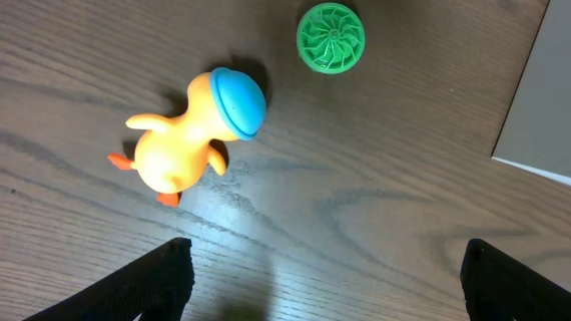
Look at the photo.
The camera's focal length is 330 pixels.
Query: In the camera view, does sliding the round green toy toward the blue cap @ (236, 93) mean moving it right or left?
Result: Left
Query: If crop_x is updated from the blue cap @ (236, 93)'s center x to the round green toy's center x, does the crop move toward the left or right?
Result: Right
